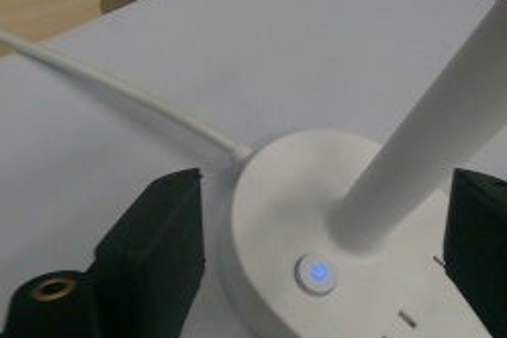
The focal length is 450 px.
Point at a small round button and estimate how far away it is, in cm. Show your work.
Position in the image: (313, 269)
Opposite edges: (300, 260), (330, 290)
Size in the image = √((330 − 300)² + (290 − 260)²) = 42 px
Actual size ≈ 1.5 cm
Distance from the camera = focal length × actual size ÷ size in the image = 450 × 1.5 ÷ 42 = 16.1 cm
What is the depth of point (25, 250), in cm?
17.0
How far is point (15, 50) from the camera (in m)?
0.218
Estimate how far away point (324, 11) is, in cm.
30.5
